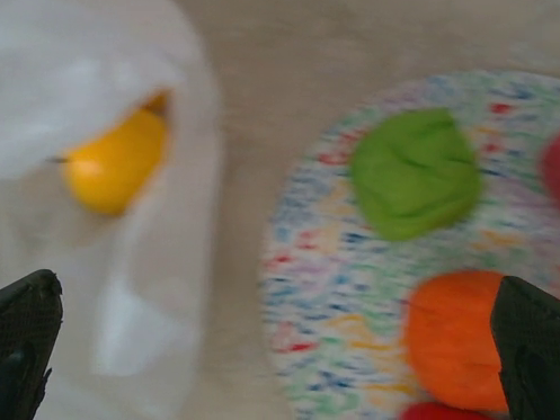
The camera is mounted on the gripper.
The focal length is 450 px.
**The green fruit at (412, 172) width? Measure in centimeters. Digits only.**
6.5

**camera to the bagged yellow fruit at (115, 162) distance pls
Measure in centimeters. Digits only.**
29.1

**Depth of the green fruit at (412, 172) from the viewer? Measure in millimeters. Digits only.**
214

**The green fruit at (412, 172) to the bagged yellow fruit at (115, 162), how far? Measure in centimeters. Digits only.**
18.7

